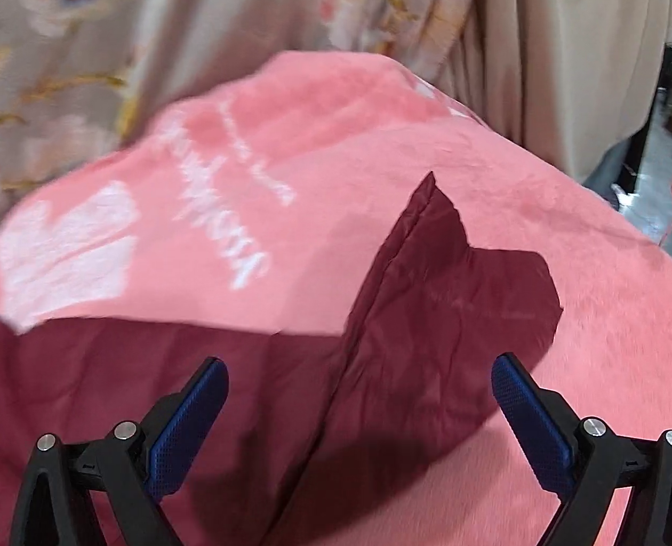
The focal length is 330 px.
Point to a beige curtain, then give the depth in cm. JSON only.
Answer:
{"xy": [573, 43], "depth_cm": 32.7}

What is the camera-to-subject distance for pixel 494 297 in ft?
0.66

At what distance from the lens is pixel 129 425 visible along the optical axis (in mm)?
68

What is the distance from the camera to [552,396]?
0.07m

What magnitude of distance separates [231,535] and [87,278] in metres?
0.23

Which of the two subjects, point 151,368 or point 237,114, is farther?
point 237,114

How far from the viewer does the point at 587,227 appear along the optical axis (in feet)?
0.77

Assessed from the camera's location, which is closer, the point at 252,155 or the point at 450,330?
the point at 450,330

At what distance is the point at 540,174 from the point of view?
28.2 centimetres

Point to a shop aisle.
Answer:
[664, 168]

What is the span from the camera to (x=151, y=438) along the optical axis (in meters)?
0.07

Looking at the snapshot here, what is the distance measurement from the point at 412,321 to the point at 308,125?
9.54 inches

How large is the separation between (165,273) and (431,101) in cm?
35.3

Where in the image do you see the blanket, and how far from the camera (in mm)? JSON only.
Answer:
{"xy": [626, 336], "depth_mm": 168}

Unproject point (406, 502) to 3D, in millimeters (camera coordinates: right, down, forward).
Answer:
(33, 116, 134)

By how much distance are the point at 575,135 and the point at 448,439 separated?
0.60 m

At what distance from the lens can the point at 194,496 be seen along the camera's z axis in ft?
0.43

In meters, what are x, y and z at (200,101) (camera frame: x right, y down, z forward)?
(-0.164, -0.200, 0.328)

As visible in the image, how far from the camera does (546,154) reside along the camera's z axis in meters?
0.49

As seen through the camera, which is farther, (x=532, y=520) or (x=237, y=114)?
(x=237, y=114)
